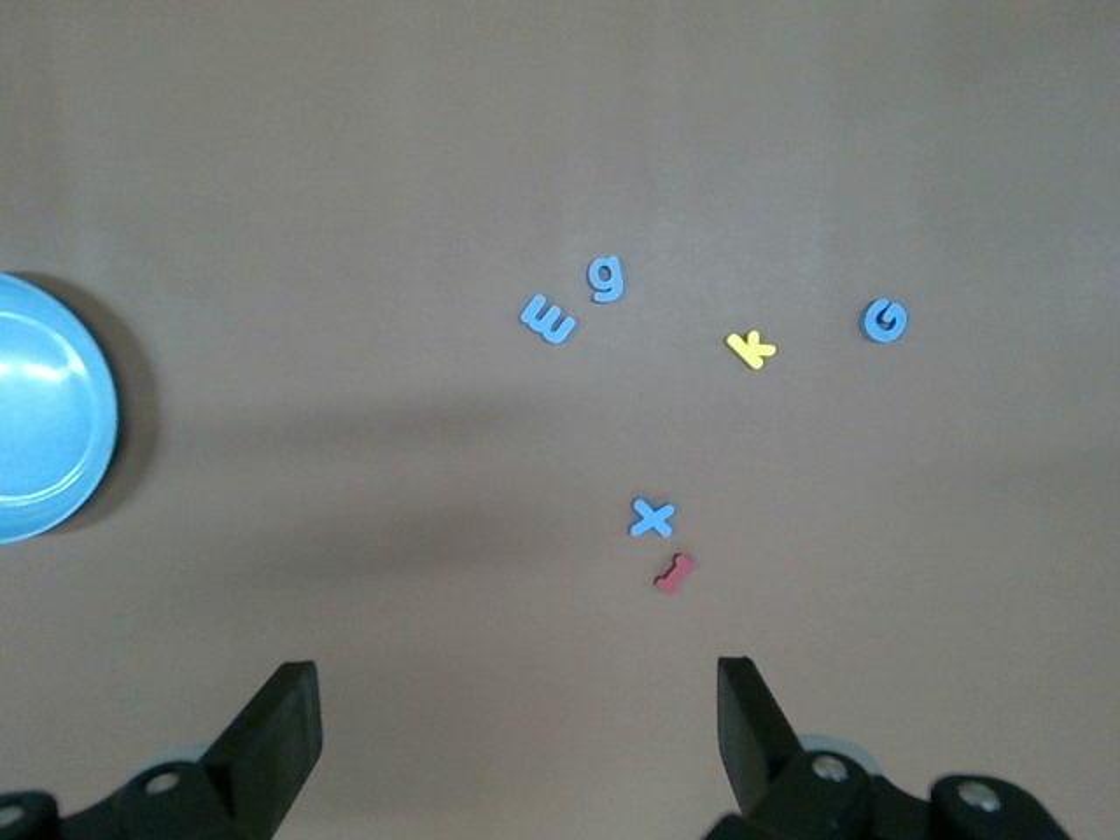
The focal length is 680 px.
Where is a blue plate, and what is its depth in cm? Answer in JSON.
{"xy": [56, 380], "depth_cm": 49.4}
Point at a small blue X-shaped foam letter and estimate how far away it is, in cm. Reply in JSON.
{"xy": [651, 517], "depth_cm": 52.1}
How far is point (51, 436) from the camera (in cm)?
49.8
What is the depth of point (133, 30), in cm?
47.4
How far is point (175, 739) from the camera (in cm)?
53.5
